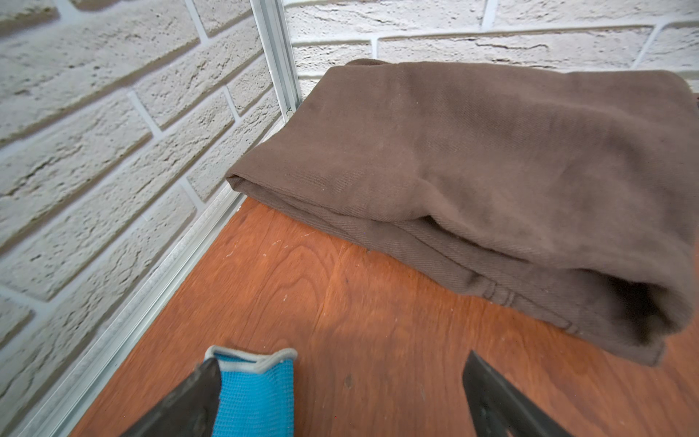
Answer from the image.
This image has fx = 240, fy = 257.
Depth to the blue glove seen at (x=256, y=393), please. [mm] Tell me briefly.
Roughly 139 mm.
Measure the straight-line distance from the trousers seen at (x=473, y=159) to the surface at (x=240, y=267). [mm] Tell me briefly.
That's roughly 216 mm.
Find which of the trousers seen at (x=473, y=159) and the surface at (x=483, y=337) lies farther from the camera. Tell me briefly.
The trousers seen at (x=473, y=159), I'd say.
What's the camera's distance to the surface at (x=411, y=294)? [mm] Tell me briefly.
That's 175 mm.
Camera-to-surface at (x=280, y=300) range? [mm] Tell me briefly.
It's about 185 mm away.
